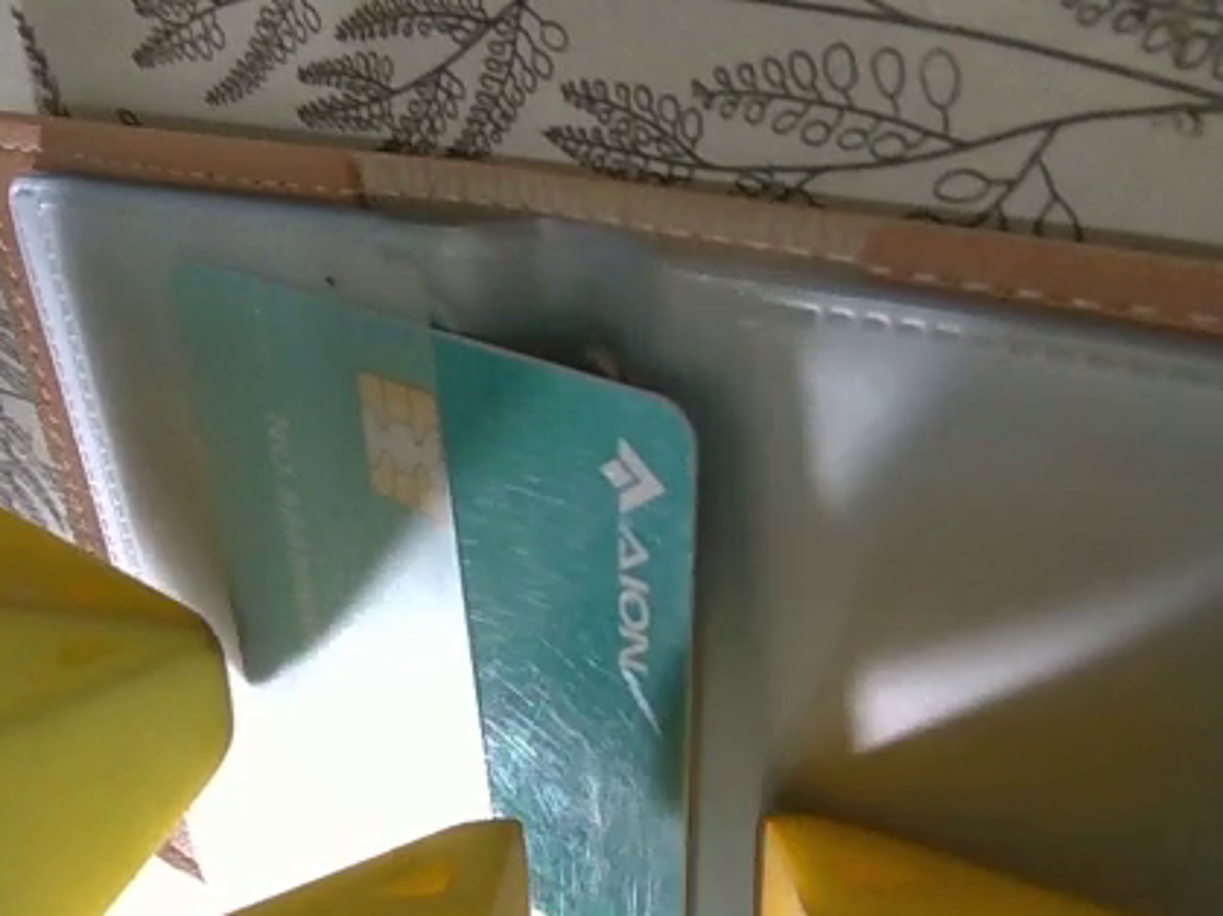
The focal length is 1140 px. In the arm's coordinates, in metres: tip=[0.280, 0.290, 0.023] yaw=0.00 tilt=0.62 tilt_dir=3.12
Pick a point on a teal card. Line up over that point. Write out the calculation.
Teal card: at (579, 584)
Where the gripper would land: (655, 858)
Error right in the image ≈ -0.006 m
Error up in the image ≈ 0.025 m
Image right, in the arm's axes = (cos(yaw), sin(yaw)) = (cos(0.00), sin(0.00)) = (1.000, 0.000)
Image up, in the arm's axes = (-sin(yaw), cos(yaw)) = (0.000, 1.000)
Move = error right × image right + error up × image up = -0.006 × (1.000, 0.000) + 0.025 × (0.000, 1.000) = (-0.006, 0.025) m
Goal = tip + move = (0.280, 0.290) + (-0.006, 0.025) = (0.274, 0.315) m
Length of the move = √((-0.006)² + 0.025²) = 0.026 m
Lined up before moving (within 0.02 m)? 0.026 ≥ 0.02, so no
